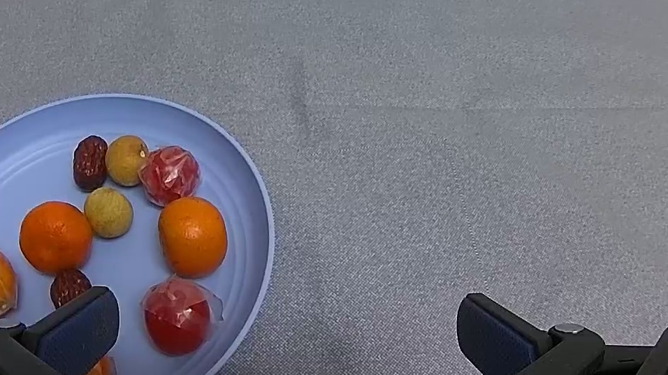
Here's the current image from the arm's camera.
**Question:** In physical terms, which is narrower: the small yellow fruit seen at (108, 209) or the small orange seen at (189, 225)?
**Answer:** the small yellow fruit

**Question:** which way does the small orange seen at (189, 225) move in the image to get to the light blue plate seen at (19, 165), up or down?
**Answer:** up

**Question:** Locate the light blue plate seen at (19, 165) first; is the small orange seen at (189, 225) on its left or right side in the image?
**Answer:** right

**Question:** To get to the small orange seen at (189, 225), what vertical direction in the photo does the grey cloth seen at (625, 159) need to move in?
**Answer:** down

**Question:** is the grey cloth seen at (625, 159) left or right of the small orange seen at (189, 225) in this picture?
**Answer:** right

